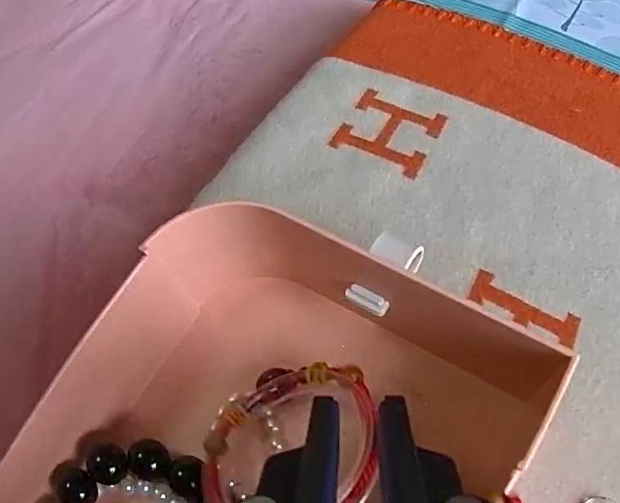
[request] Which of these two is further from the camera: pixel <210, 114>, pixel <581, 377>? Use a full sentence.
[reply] Between pixel <210, 114> and pixel <581, 377>, the greater distance from the camera belongs to pixel <210, 114>.
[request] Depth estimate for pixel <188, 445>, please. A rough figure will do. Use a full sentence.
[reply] From the lens, pixel <188, 445> is about 17 cm away.
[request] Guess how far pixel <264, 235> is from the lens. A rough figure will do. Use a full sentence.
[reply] From the lens, pixel <264, 235> is about 17 cm away.
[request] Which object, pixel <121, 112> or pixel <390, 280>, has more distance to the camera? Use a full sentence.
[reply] Of pixel <121, 112> and pixel <390, 280>, the one with the larger depth is pixel <121, 112>.
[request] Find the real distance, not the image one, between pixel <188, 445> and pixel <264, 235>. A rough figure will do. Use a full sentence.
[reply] Pixel <188, 445> and pixel <264, 235> sit about 8 cm from each other.
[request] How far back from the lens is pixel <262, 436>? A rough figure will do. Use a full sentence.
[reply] The camera sees pixel <262, 436> at a depth of 16 cm.
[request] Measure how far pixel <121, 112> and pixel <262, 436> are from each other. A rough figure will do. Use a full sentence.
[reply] The distance of pixel <121, 112> from pixel <262, 436> is about 42 cm.
